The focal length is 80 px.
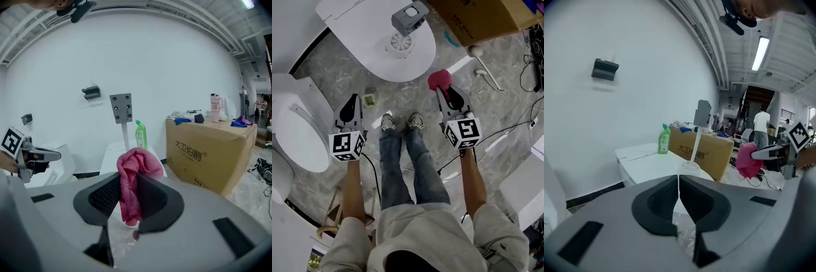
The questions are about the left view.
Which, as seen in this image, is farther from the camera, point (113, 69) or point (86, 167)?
point (86, 167)

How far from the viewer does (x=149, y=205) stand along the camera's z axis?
76 millimetres

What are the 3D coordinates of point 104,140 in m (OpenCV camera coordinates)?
(-0.344, 0.045, 0.851)

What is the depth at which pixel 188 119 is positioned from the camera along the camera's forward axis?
0.669m

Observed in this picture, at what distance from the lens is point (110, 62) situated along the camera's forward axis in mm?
641

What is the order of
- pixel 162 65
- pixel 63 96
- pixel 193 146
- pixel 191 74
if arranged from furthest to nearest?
pixel 191 74 → pixel 162 65 → pixel 63 96 → pixel 193 146

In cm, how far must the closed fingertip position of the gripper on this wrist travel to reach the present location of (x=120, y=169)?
1.2

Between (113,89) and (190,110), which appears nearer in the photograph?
(113,89)

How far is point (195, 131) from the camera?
525 mm

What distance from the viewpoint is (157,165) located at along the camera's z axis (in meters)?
0.111

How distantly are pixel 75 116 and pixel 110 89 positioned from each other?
46.9 cm

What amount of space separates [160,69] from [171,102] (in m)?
0.413

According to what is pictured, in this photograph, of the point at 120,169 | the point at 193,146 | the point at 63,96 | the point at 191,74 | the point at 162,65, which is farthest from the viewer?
the point at 191,74

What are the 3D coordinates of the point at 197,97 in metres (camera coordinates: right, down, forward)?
(0.886, -0.538, 0.930)

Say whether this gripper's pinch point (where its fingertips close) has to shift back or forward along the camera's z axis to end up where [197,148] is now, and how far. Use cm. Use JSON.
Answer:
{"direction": "forward", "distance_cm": 42.0}

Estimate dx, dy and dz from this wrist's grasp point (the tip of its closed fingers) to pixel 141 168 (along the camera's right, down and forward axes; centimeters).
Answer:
(2.3, -0.7, -0.1)

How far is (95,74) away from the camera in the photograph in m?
0.649

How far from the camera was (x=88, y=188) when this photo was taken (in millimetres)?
56

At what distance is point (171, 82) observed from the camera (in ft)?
2.689

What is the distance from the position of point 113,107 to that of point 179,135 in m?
0.695

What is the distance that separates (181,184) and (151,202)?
0.037m

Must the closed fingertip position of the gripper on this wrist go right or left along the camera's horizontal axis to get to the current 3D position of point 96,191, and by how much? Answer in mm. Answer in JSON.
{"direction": "left", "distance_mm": 19}

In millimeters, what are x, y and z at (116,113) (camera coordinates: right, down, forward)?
(-62, -71, 242)

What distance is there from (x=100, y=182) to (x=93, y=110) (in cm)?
84.8

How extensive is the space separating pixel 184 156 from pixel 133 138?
0.561 m

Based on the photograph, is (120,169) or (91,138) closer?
(120,169)

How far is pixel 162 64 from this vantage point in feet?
2.438
